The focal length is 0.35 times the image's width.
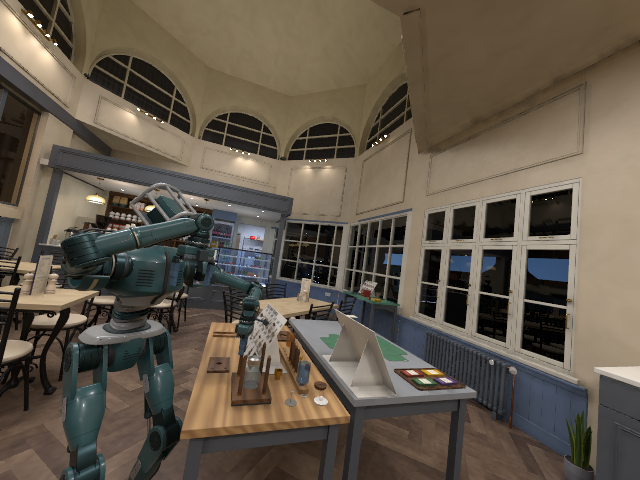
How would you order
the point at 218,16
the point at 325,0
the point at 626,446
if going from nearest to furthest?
the point at 626,446, the point at 325,0, the point at 218,16

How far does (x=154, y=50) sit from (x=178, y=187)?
3.905 metres

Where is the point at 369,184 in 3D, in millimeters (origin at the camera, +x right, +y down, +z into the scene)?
(1191, -1335, 5850)

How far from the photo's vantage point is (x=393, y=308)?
13.346 ft

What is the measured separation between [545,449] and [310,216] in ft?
19.719

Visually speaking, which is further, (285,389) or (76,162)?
(76,162)

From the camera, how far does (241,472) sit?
56.95 inches

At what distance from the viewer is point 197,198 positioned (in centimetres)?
539.4

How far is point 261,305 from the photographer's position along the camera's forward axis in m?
2.606

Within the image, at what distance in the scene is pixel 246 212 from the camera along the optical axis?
6389 mm

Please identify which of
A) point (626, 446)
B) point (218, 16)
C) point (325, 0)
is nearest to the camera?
point (626, 446)

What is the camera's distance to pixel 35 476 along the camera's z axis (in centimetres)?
125.9

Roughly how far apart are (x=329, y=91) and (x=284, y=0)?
2.303 metres

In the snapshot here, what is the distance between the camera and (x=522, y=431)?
227.1 cm

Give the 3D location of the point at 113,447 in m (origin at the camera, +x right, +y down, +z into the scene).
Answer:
(-1.268, 1.274, 1.493)

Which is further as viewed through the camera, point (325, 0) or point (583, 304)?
point (325, 0)

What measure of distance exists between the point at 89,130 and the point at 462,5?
23.176ft

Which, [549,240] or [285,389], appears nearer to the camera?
[285,389]

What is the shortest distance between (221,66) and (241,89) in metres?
0.758

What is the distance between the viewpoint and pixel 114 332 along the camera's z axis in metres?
1.006

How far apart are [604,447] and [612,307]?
1043 mm

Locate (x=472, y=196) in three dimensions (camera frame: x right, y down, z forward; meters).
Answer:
(2.001, -0.571, 3.190)

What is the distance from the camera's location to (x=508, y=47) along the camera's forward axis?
219.9 centimetres
